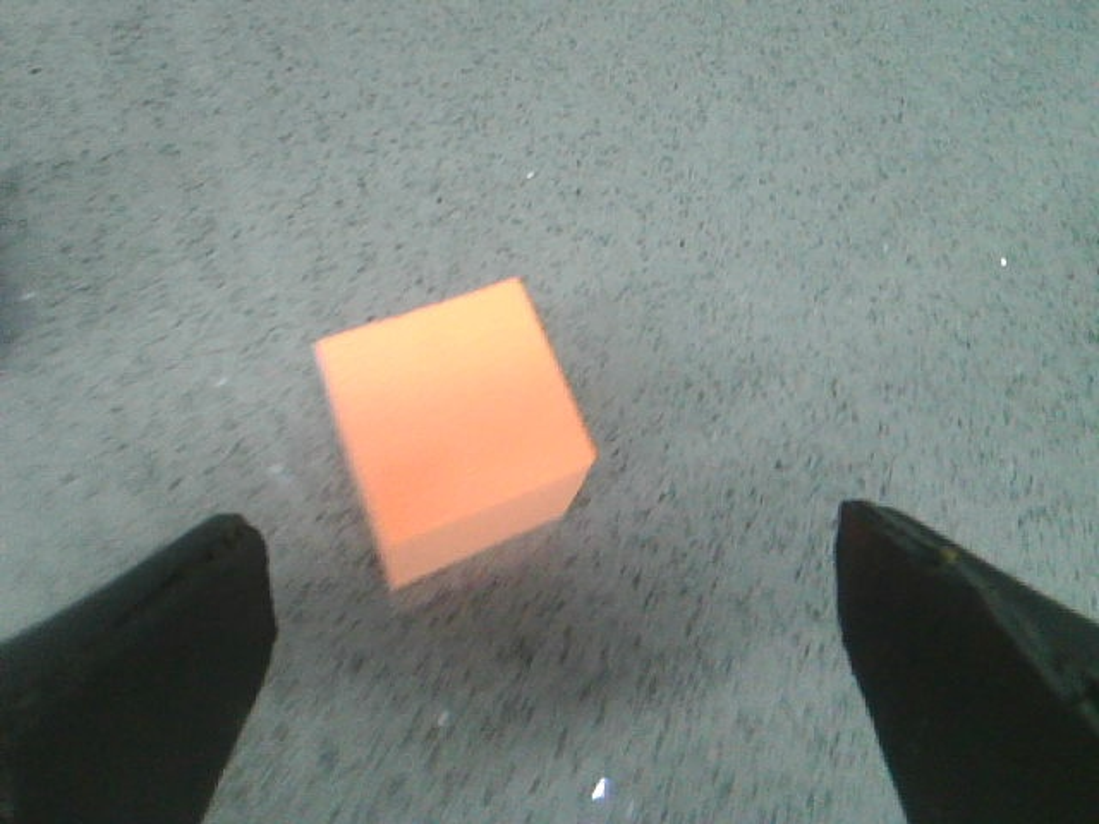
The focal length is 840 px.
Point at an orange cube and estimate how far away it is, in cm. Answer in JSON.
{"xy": [464, 433], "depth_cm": 22.1}
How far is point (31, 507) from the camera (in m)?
0.255
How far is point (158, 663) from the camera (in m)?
0.080
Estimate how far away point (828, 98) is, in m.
0.369
